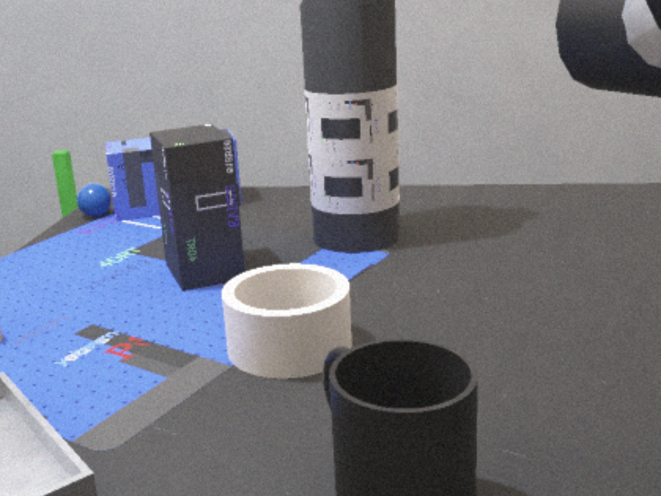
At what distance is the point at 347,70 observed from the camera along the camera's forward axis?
70.4 cm

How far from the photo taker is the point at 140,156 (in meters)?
0.878

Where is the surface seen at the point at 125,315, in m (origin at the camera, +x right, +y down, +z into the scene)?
(-0.174, 0.057, 0.655)

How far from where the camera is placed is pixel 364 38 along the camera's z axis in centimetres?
69.6

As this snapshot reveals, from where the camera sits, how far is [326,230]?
0.770 meters

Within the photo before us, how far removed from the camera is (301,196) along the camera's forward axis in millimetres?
955

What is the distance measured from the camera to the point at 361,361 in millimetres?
425

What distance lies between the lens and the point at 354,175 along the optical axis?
739 mm

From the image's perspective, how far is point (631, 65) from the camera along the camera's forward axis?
49.4cm

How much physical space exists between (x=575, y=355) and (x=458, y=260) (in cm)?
19.1

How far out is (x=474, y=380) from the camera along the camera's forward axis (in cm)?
38.7

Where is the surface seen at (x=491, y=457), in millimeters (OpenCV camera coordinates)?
(91, 119, 459)

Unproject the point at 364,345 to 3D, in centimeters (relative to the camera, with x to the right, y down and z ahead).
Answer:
(1.8, 5.2, 42.4)
